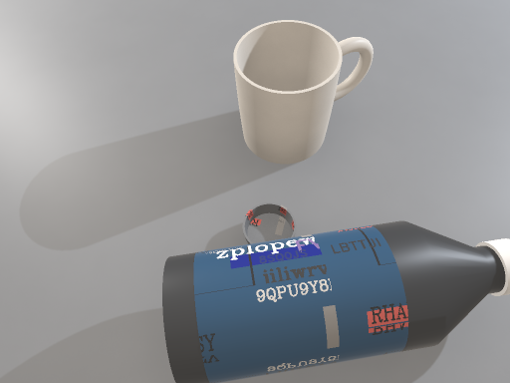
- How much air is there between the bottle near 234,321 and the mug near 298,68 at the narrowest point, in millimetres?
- 77 millimeters
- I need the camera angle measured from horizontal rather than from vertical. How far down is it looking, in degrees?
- 59 degrees
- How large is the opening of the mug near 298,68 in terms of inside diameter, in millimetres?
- 66 millimeters
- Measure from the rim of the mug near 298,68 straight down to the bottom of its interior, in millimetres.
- 72 millimeters
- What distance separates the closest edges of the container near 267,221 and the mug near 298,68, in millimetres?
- 42 millimeters
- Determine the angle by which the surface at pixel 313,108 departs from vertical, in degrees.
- 1 degree
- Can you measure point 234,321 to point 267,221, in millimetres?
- 103 millimeters
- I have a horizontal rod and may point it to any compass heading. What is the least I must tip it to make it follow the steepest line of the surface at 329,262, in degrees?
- 11 degrees
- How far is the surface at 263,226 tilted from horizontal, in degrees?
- 0 degrees
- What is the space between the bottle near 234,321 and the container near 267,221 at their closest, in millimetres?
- 9 millimeters
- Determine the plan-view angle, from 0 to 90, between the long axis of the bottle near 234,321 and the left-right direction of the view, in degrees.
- 9 degrees
